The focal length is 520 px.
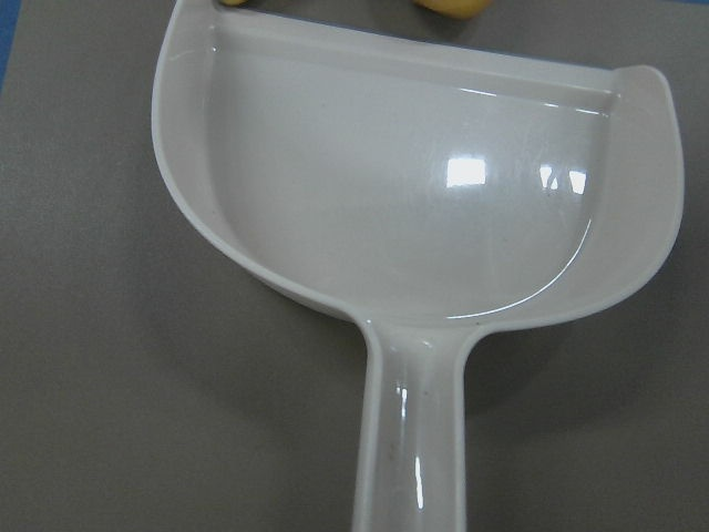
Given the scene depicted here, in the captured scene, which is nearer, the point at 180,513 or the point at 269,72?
the point at 180,513

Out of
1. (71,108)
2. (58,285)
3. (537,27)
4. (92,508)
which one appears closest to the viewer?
(92,508)

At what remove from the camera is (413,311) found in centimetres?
23.3

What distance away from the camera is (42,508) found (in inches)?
7.97

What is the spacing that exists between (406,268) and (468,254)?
31mm

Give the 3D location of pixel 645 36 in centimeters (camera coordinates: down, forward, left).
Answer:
(-13.3, 29.2, -16.5)

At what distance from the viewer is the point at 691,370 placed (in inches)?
9.52

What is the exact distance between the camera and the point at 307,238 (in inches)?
9.44

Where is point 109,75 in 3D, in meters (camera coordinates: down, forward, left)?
(-0.096, 0.255, 0.122)

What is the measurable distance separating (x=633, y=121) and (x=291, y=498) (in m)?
0.24

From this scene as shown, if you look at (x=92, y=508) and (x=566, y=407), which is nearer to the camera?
(x=92, y=508)

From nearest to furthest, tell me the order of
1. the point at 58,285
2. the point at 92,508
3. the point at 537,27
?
the point at 92,508, the point at 58,285, the point at 537,27

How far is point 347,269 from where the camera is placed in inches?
9.34

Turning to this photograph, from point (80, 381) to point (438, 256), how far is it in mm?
166

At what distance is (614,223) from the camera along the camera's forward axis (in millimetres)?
246

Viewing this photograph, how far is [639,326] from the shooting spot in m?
0.24

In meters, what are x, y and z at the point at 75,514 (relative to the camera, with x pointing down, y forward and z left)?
(0.097, 0.203, 0.110)

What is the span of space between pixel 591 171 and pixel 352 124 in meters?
0.12

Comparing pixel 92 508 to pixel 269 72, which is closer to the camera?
pixel 92 508

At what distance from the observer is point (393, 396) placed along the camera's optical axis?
0.551 feet

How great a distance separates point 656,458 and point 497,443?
73mm

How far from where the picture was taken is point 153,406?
0.22 metres

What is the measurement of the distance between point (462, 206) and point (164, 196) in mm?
142
